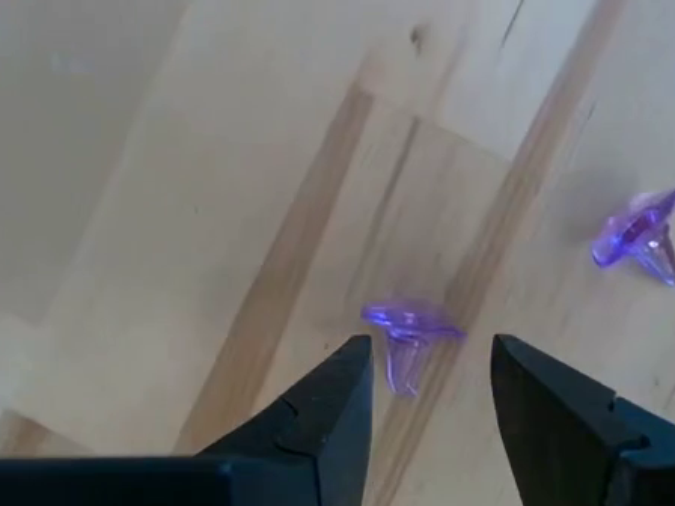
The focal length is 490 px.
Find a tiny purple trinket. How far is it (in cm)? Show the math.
Position in the image: (633, 235)
Endpoints: (593, 241), (670, 237)
Size in the image = sqrt((670 - 593)^2 + (241 - 237)^2) = 77 px
True size: about 1.9 cm
Depth = focal length * true size / size in the image = 490 * 1.9 / 77 = 12.1 cm
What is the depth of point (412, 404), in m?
0.12
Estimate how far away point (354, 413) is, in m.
0.08
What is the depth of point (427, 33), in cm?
11.7
